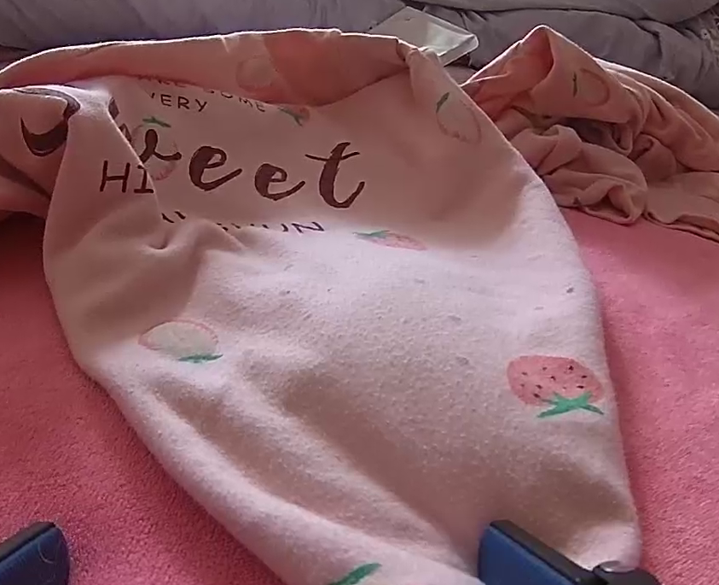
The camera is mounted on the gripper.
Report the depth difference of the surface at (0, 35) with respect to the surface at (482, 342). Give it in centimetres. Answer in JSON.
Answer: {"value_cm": 57.1}
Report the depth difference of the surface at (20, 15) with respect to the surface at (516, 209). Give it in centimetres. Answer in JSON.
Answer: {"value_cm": 44.4}
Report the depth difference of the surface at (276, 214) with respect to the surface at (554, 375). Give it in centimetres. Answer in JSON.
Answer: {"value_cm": 13.0}
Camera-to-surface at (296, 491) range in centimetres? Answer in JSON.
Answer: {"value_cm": 14.3}
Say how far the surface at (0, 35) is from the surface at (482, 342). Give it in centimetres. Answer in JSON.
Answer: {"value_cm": 88.0}
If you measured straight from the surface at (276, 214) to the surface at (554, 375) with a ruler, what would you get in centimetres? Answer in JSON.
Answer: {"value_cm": 17.2}
